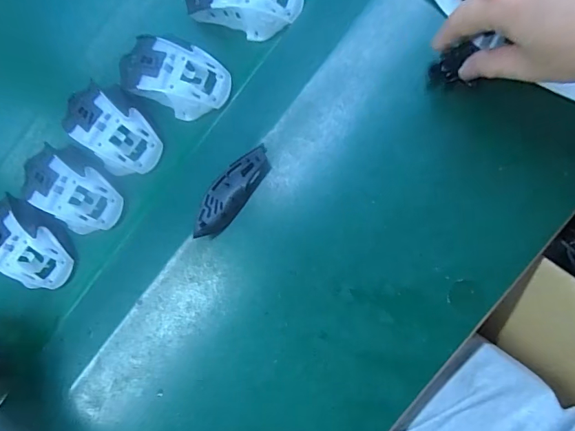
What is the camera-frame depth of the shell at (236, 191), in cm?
36.4
